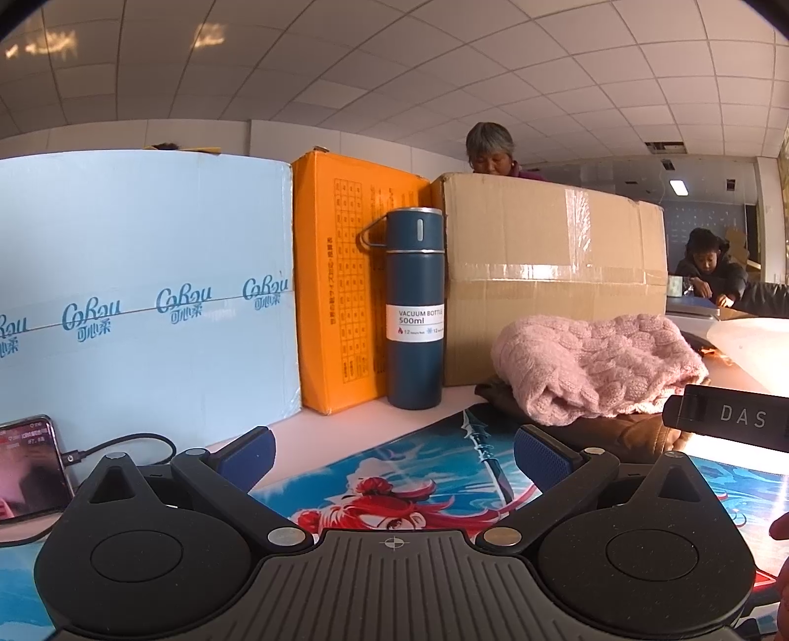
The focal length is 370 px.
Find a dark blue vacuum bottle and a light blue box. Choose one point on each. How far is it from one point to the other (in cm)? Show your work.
Dark blue vacuum bottle: pixel (414, 315), depth ≈ 39.1 cm
Light blue box: pixel (137, 296), depth ≈ 24.6 cm
Offset in the image plane ≈ 23.1 cm
Depth offset = 39.1 - 24.6 = 14.5 cm
Straight-line distance = √(offset in the image plane² + depth offset²) = √(23.1² + 14.5²) = 27.3 cm
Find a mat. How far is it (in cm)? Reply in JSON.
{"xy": [394, 473], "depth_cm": 27.8}
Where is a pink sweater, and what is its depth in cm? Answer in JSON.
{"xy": [596, 369], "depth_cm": 31.3}
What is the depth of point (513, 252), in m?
0.457
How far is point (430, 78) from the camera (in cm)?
273.9
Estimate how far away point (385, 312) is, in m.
0.410
